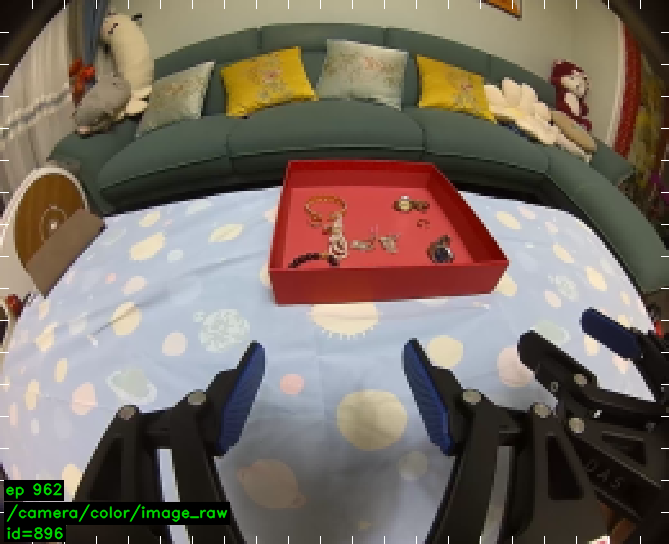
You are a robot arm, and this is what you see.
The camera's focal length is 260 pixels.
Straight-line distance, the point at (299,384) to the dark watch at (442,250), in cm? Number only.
21.1

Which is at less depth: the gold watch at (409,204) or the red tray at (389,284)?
red tray

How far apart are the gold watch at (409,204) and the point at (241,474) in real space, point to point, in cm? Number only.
37.5

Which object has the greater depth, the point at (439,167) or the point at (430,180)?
point at (439,167)

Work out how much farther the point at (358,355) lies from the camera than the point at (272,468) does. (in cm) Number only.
6.5

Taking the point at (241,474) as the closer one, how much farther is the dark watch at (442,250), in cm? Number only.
14.1

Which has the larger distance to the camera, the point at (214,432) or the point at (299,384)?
point at (299,384)

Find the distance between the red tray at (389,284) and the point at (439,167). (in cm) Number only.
84.7

